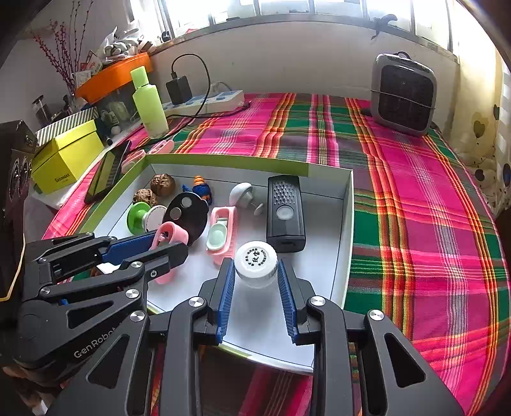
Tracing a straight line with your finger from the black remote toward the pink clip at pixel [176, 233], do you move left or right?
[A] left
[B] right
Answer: A
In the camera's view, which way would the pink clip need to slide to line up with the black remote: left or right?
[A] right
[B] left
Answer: A
